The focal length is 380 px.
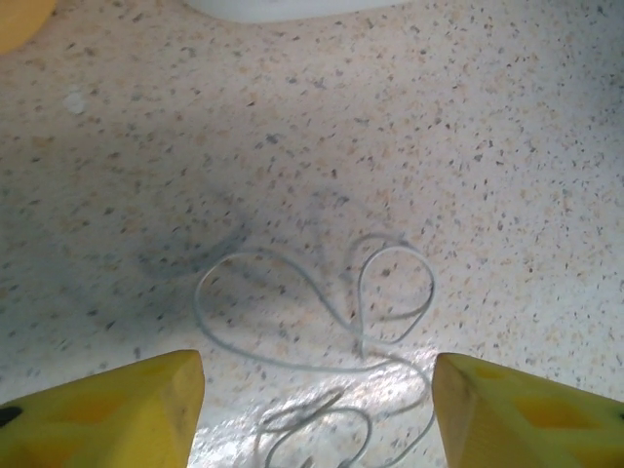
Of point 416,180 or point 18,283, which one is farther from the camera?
point 416,180

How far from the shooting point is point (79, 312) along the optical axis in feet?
0.445

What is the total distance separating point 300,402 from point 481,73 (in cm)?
16.9

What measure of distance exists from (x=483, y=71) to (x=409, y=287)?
108 millimetres

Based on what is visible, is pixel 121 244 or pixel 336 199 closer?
pixel 121 244

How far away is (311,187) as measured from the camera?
0.516ft

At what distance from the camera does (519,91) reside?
7.21 inches

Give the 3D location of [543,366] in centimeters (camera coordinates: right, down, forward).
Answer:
(11.4, 6.5, 18.4)

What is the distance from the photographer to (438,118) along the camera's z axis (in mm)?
172

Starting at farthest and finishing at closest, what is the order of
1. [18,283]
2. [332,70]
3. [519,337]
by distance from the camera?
[519,337] > [332,70] > [18,283]

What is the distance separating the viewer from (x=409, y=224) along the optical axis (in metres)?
0.168

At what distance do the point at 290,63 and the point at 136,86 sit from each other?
6.0 cm

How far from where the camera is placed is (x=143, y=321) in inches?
5.54

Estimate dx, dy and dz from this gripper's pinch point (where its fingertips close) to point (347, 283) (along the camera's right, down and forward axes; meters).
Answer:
(0.014, -0.013, 0.067)

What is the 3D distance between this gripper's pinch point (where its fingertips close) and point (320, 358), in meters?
0.066

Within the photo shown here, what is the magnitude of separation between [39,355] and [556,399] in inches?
6.10

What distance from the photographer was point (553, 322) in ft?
0.611

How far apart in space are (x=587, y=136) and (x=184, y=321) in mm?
213

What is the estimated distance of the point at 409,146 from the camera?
168mm

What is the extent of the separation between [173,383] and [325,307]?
88 mm

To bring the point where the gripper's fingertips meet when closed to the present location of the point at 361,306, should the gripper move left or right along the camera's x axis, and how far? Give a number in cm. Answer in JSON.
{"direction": "right", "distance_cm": 1.9}

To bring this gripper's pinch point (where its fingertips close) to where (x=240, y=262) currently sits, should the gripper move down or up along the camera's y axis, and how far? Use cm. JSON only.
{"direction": "up", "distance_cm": 2.3}

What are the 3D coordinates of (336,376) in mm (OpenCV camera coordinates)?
(10, 60, 159)

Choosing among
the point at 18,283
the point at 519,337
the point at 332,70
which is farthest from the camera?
the point at 519,337

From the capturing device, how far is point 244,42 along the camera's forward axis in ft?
0.496

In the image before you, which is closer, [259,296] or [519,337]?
[259,296]

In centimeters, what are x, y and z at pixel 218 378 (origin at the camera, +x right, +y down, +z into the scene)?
(-3.6, 5.7, 14.7)
